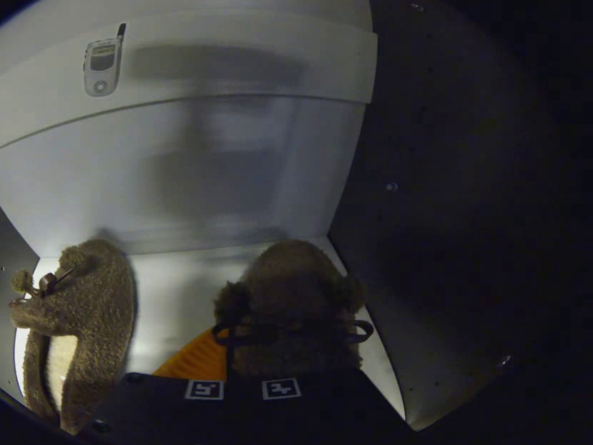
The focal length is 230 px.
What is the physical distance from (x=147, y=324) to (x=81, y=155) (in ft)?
0.49

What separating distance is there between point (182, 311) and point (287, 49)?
0.708 feet

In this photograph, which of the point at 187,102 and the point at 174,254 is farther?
the point at 174,254

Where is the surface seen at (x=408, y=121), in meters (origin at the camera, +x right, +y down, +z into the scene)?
(0.068, -0.064, 0.112)

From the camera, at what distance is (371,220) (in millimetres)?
167

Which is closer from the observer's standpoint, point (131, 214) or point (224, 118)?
point (224, 118)

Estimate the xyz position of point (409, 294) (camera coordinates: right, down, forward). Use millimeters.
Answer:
(75, 52, 132)

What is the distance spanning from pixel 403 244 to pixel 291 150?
10.3 cm

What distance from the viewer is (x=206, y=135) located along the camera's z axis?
12.6cm

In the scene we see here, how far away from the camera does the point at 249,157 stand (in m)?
0.15

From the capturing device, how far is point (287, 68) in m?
0.11

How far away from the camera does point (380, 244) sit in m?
0.16

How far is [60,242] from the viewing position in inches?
5.60

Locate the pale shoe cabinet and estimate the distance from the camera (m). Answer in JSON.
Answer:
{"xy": [169, 188], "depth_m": 0.146}

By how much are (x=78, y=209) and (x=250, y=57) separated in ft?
0.59

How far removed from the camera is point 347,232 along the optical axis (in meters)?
0.20

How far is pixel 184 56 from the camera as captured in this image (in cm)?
8.4
